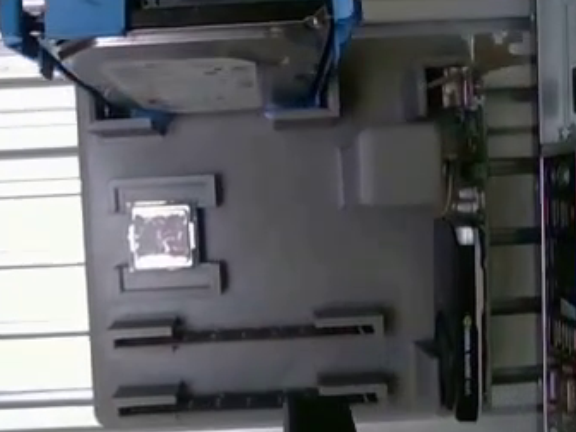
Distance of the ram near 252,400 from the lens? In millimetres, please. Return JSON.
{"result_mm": 368}
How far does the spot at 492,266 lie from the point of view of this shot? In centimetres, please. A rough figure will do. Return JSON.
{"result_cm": 38}
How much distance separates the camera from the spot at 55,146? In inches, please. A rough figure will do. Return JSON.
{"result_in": 15}
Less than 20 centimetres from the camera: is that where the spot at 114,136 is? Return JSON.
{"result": false}
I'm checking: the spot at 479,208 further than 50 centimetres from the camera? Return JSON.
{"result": false}
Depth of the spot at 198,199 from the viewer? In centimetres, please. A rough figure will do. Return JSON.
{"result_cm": 36}
